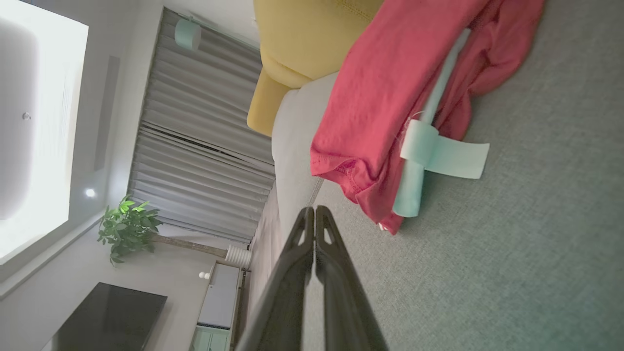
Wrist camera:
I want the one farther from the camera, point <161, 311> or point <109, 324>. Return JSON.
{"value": "point <161, 311>"}
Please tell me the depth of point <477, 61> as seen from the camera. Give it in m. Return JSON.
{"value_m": 0.15}
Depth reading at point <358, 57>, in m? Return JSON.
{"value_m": 0.21}
